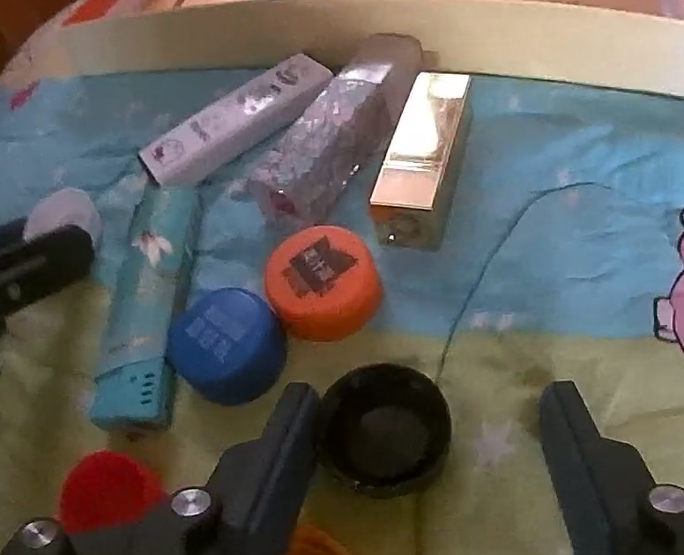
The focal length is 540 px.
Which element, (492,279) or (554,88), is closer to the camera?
(492,279)

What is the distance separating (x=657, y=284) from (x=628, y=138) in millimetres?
57

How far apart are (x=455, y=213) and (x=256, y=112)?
0.083 metres

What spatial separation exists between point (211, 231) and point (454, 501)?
0.364ft

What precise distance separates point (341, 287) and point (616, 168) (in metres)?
0.094

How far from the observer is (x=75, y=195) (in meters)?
0.184

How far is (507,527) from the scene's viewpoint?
10.7cm

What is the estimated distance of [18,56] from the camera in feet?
0.979

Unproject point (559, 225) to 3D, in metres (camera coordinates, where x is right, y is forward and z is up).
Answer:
(0.062, 0.146, 0.015)

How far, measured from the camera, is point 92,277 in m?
0.176

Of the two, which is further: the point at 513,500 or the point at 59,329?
the point at 59,329

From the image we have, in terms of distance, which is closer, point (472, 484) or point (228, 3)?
point (472, 484)

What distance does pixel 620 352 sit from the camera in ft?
0.400

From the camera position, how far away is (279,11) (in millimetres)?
195

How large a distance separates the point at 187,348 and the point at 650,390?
11.7 cm

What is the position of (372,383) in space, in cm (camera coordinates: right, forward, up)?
(0.7, 12.5, -2.5)

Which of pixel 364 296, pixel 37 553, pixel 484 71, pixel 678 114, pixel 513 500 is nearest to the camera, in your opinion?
pixel 37 553

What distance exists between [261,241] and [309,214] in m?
0.018

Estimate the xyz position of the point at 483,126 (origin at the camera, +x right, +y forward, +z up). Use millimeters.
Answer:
(47, 174, 51)

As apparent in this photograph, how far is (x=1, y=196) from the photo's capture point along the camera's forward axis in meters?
0.216

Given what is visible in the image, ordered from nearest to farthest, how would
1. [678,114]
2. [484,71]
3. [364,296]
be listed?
[364,296], [678,114], [484,71]

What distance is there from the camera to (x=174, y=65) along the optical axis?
236 mm

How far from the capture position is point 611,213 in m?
0.144
